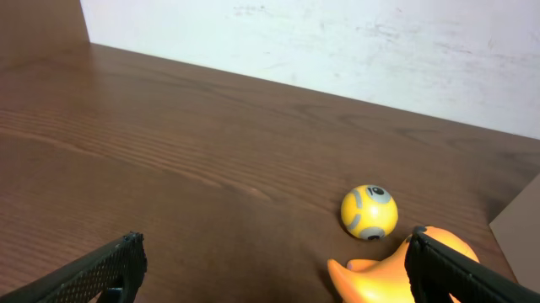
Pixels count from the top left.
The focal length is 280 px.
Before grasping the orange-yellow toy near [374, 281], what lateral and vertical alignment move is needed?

right: 77 mm and down: 104 mm

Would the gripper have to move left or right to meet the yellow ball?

right

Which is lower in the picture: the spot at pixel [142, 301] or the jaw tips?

the spot at pixel [142, 301]

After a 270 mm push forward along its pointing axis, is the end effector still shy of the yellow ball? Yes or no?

no

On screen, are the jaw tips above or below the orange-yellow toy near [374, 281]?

above

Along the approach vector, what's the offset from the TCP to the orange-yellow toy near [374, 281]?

69 mm

